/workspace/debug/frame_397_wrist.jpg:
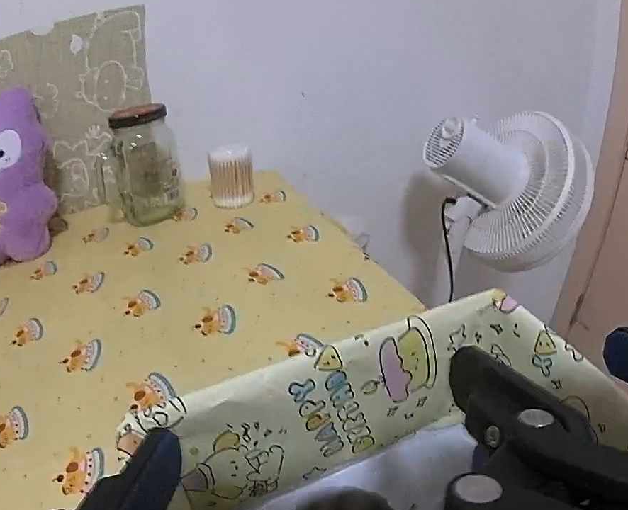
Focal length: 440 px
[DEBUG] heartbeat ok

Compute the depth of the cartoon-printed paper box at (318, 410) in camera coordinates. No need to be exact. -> Approximately 18 cm.
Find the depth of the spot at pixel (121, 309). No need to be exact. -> That's 37 cm.
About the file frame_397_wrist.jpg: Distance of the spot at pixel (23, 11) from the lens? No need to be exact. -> The spot at pixel (23, 11) sits about 41 cm away.
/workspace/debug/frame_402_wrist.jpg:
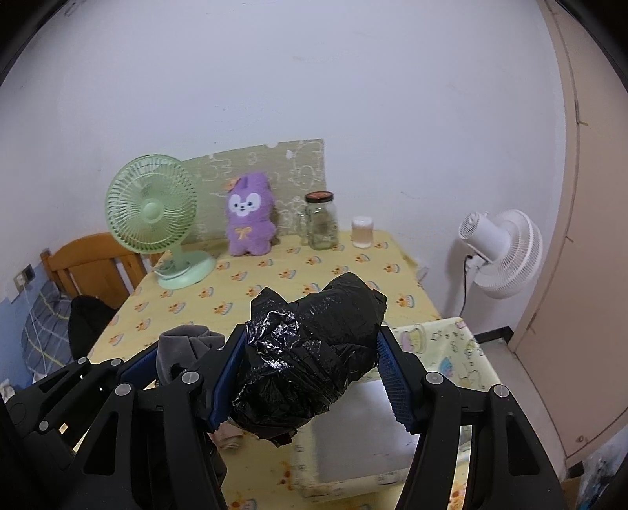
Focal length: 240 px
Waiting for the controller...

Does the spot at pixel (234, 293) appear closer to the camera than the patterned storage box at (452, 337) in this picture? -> no
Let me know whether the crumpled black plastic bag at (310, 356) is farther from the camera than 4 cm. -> yes
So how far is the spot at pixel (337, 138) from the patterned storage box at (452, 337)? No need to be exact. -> I'd say 56 cm.
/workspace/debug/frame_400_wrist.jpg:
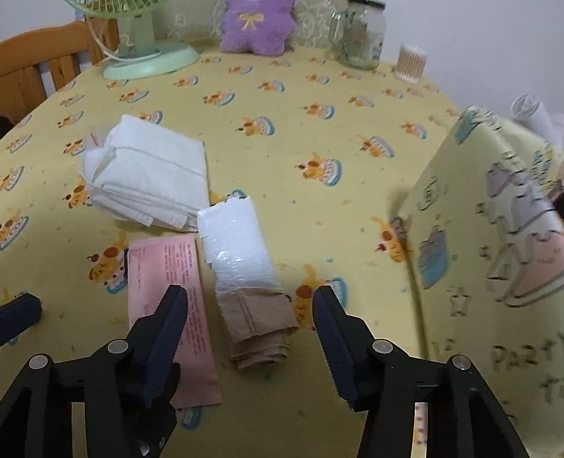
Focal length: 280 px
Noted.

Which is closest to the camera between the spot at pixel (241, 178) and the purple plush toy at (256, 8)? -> The spot at pixel (241, 178), it seems.
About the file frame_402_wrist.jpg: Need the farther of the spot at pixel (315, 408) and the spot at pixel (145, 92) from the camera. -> The spot at pixel (145, 92).
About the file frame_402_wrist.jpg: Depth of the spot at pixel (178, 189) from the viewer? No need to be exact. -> Roughly 42 cm from the viewpoint.
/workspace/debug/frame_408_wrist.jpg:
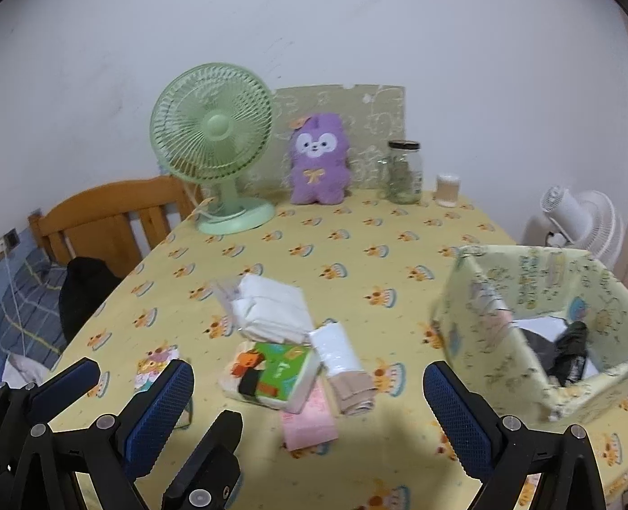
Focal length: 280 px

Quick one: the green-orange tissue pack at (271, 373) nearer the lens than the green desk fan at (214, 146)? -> yes
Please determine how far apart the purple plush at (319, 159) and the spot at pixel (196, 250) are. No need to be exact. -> Close to 32 cm.
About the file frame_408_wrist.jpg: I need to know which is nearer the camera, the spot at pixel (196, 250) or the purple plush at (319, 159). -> The spot at pixel (196, 250) is closer to the camera.
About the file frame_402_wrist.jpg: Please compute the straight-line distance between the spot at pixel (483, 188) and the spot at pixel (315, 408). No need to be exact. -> My estimate is 87 cm.
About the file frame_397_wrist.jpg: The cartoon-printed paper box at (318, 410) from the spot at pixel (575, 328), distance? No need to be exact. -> Straight line: 126 cm.
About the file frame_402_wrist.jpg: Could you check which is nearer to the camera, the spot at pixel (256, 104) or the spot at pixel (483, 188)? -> That would be the spot at pixel (256, 104).
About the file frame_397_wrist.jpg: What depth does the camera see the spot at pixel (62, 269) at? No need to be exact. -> That's 43 cm.
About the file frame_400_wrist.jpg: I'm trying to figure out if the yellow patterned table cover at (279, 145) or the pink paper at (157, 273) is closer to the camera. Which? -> The pink paper is the nearer one.
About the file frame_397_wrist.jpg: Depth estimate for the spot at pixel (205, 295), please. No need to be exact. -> About 38 cm.
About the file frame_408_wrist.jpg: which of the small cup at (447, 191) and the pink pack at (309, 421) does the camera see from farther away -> The small cup, I'd say.
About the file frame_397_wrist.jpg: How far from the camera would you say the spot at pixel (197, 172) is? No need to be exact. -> 64 cm.
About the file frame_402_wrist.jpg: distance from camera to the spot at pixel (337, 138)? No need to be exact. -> I'd say 59 cm.
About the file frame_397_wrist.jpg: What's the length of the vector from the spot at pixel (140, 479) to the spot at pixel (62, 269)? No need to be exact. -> Close to 43 cm.
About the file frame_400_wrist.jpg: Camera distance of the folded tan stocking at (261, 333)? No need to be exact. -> 12 cm or so.
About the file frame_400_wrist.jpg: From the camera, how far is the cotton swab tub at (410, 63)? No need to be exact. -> Depth: 42 cm.
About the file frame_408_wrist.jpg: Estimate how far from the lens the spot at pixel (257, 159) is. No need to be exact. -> Around 49 cm.
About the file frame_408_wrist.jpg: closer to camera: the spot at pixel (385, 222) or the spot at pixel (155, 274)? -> The spot at pixel (155, 274) is nearer.
